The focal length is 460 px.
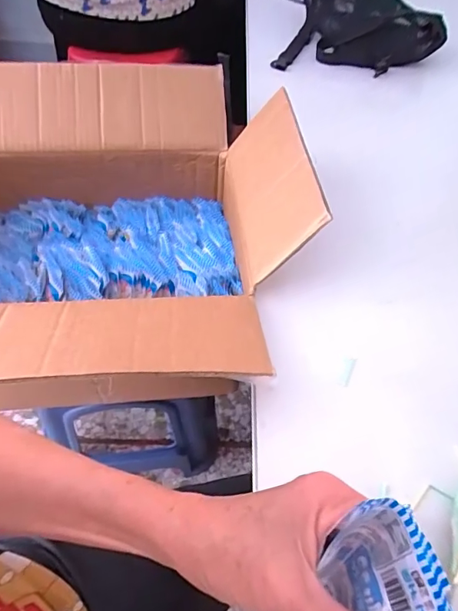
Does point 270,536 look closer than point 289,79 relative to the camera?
Yes

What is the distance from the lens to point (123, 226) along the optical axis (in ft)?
2.334

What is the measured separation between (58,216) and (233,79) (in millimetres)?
1105

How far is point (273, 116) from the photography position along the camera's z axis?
56.6 centimetres

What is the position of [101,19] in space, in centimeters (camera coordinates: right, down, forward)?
(-30.3, -67.9, 106.0)

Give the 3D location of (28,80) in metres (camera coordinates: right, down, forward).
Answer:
(-0.302, -0.338, 0.678)

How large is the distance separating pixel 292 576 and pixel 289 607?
0.040ft

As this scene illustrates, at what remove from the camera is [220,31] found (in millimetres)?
1198

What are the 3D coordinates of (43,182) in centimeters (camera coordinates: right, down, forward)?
(-27.6, -18.4, 67.8)

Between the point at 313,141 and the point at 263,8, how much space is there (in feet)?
1.351

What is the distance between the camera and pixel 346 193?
755mm

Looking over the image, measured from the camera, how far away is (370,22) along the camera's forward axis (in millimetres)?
802

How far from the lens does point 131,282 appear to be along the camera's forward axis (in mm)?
643

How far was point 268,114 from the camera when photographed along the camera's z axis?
1.898ft

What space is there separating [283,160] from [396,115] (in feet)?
1.493

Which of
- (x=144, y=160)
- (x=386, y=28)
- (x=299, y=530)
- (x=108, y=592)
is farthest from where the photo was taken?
(x=386, y=28)

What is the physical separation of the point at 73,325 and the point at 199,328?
0.399ft

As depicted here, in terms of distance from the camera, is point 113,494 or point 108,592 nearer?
point 113,494

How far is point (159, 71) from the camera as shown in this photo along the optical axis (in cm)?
66.3

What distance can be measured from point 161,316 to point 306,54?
26.32 inches

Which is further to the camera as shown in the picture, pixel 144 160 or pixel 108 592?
pixel 144 160

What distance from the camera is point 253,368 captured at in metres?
0.408

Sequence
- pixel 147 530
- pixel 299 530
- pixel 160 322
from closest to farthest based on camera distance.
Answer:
pixel 299 530 < pixel 147 530 < pixel 160 322
